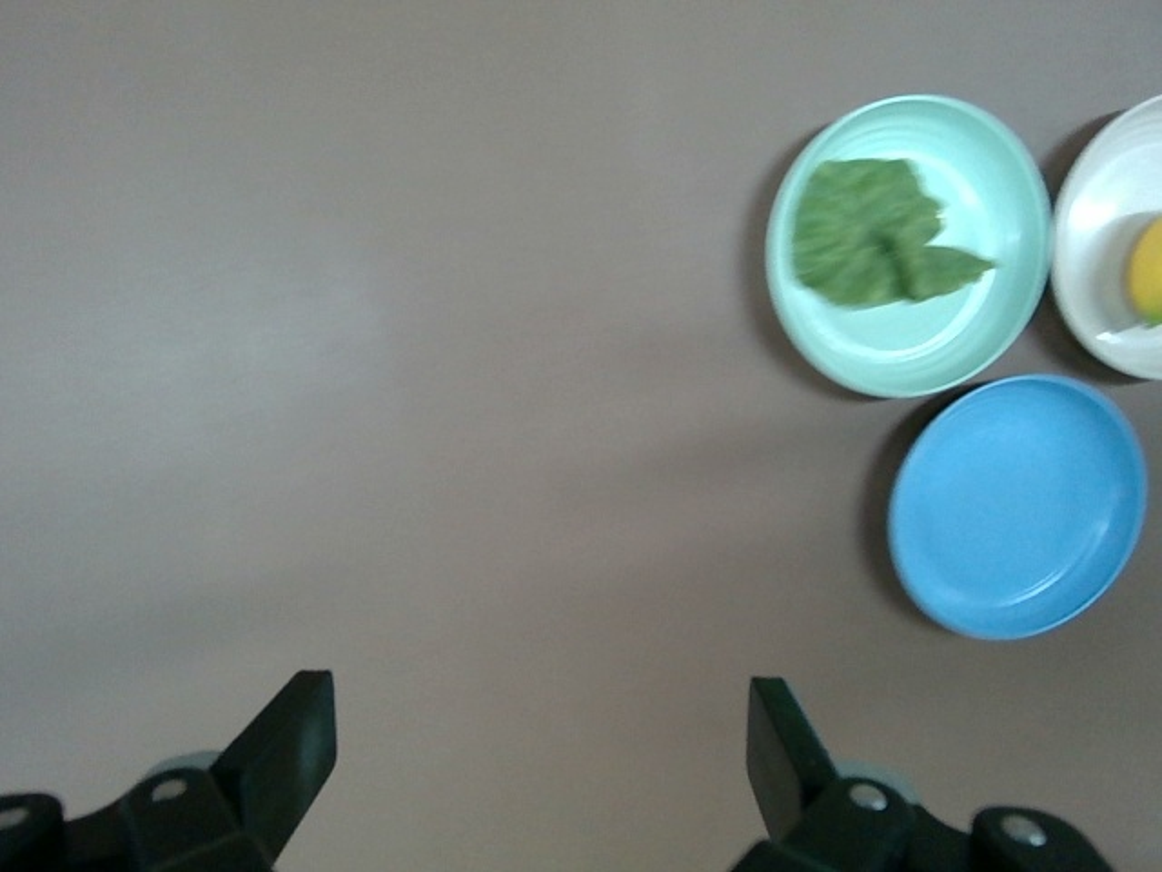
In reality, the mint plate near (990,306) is 19.8 centimetres wide.
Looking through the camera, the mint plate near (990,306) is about 49.1 centimetres away.
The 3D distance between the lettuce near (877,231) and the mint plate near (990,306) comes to 10.0 centimetres.
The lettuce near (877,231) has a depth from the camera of 47.5 centimetres.
